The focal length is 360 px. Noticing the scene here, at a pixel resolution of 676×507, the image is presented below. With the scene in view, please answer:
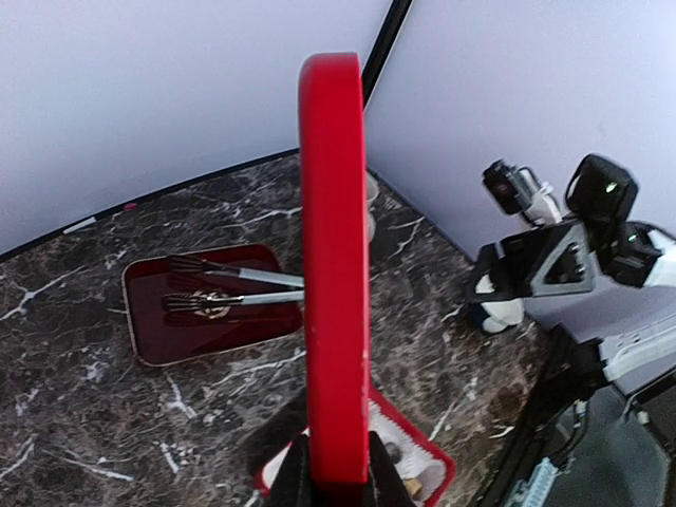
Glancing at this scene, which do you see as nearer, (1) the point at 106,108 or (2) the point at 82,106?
(2) the point at 82,106

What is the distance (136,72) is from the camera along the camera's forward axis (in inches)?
16.76

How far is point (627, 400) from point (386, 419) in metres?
0.69

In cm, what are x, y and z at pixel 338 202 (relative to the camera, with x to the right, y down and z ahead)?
(0.2, -0.9, 6.2)

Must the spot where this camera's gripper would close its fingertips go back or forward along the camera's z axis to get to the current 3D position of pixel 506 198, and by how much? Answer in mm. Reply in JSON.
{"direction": "forward", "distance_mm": 236}

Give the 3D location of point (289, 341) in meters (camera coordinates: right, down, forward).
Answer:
(-0.055, 0.122, 0.500)

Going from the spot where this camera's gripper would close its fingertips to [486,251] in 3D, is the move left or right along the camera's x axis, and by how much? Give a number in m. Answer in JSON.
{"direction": "right", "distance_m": 0.166}

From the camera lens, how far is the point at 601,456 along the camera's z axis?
1.654 ft

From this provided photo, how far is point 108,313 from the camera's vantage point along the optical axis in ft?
1.41

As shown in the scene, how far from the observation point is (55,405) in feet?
1.07

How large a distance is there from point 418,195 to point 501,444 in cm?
60.8

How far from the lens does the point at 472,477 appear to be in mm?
434

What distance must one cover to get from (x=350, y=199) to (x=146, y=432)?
0.42 metres

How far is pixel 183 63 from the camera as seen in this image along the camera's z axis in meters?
0.47

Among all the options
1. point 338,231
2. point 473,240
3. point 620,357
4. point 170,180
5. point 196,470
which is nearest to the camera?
point 338,231

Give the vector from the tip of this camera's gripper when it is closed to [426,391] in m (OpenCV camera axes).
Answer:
(0.145, 0.153, 0.418)

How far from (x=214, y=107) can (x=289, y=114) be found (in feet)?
0.66

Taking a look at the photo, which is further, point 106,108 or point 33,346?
point 106,108

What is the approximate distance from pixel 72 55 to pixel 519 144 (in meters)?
0.79

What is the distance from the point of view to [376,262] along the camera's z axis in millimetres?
659

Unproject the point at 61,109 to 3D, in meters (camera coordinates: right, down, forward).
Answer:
(-0.363, -0.198, 0.373)

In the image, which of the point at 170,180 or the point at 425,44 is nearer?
the point at 170,180

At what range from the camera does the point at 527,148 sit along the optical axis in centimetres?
64.9

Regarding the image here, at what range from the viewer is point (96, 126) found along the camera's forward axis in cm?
43.5

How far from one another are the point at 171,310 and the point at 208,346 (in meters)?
0.07

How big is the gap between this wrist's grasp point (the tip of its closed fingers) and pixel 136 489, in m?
0.37

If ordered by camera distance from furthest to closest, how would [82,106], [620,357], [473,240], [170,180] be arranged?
[473,240]
[170,180]
[620,357]
[82,106]
